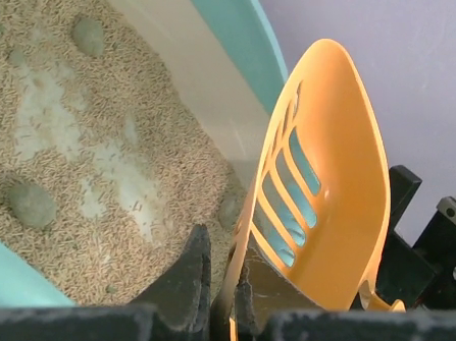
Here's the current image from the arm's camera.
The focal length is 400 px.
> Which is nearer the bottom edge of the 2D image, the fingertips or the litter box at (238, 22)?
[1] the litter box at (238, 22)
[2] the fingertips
2
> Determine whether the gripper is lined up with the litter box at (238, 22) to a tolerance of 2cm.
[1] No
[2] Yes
1
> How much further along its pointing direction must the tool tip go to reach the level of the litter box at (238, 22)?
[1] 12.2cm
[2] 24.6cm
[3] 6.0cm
2
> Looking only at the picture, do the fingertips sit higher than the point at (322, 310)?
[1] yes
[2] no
1
